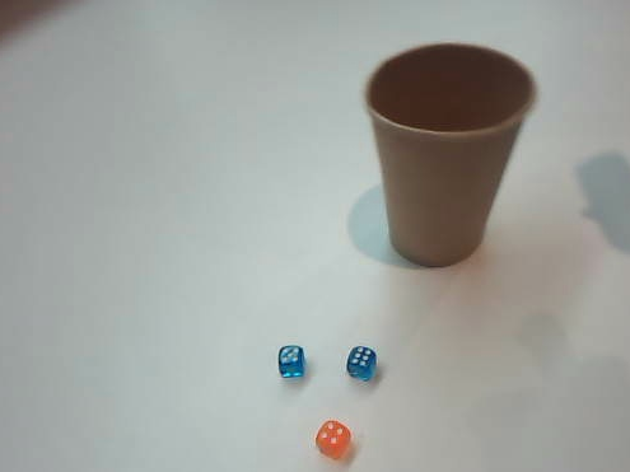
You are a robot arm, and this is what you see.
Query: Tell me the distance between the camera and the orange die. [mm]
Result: 247 mm.
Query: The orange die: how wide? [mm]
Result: 16 mm.
